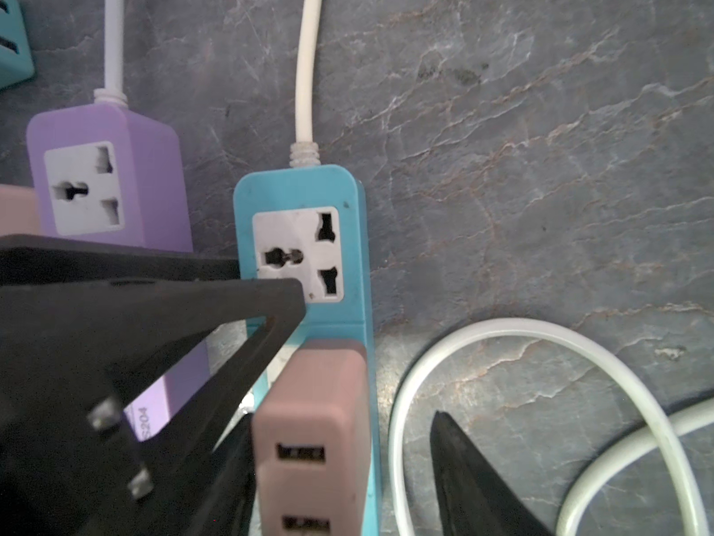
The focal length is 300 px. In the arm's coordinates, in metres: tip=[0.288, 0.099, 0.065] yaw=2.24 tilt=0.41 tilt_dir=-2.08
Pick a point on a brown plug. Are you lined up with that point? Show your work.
Brown plug: pixel (310, 418)
Spot straight below the gripper: (341, 430)
Error right in the image ≈ -0.004 m
Error up in the image ≈ 0.016 m
Image right, in the arm's axes = (cos(yaw), sin(yaw)) = (cos(2.24), sin(2.24)) = (-0.620, 0.784)
Image up, in the arm's axes = (-sin(yaw), cos(yaw)) = (-0.784, -0.620)
Move = error right × image right + error up × image up = -0.004 × (-0.620, 0.784) + 0.016 × (-0.784, -0.620) = (-0.010, -0.013) m
New position = tip + move = (0.288, 0.099) + (-0.010, -0.013) = (0.278, 0.086) m
Length of the move = √((-0.010)² + (-0.013)²) = 0.016 m
Lined up (within 0.02 m)? 0.016 < 0.02, so yes
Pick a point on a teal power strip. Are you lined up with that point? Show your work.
Teal power strip: pixel (297, 190)
Spot straight below the gripper: (341, 430)
Error right in the image ≈ -0.020 m
Error up in the image ≈ 0.072 m
Image right, in the arm's axes = (cos(yaw), sin(yaw)) = (cos(2.24), sin(2.24)) = (-0.620, 0.784)
Image up, in the arm's axes = (-sin(yaw), cos(yaw)) = (-0.784, -0.620)
Move = error right × image right + error up × image up = -0.020 × (-0.620, 0.784) + 0.072 × (-0.784, -0.620) = (-0.044, -0.060) m
New position = tip + move = (0.288, 0.099) + (-0.044, -0.060) = (0.244, 0.039) m
Length of the move = √((-0.044)² + (-0.060)²) = 0.074 m
Lined up (within 0.02 m)? 0.074 ≥ 0.02, so no
